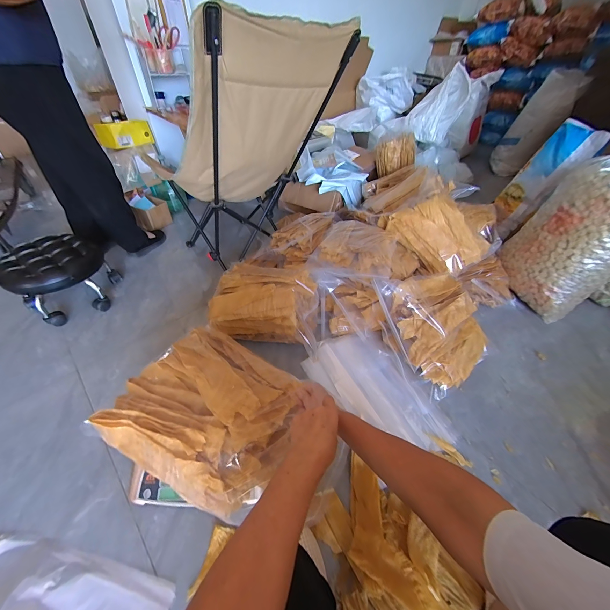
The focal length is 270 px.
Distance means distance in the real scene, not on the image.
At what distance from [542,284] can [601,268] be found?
166 mm

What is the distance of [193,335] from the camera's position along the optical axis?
710 mm

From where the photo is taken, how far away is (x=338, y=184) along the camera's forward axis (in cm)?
144.6

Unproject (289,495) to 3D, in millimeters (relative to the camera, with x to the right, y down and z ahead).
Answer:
(-18, 217, 308)

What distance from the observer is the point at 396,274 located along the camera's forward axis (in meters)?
1.029

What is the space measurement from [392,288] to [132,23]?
65.62 inches

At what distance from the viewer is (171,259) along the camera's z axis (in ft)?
4.559

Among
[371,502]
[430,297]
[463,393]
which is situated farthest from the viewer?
[430,297]

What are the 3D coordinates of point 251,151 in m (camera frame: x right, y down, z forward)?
(-0.179, -0.514, 0.906)

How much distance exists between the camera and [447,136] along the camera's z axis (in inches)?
83.57

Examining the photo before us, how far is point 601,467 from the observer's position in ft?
2.428

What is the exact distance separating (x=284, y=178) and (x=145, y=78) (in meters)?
0.928

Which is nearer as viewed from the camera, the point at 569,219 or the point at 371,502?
the point at 371,502

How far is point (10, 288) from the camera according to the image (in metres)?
0.875

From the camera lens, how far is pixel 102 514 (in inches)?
25.41

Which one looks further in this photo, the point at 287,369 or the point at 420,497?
the point at 287,369

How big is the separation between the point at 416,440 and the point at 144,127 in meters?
2.020

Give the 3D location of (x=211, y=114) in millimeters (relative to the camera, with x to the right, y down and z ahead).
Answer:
(-264, -537, 761)

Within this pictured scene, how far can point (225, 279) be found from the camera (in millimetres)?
992

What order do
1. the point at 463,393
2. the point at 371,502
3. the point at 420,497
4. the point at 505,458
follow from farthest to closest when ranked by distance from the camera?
the point at 463,393, the point at 505,458, the point at 371,502, the point at 420,497

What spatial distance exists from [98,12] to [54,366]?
159.4 cm

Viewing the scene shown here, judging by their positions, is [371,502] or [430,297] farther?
[430,297]

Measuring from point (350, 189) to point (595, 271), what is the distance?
1.103 metres
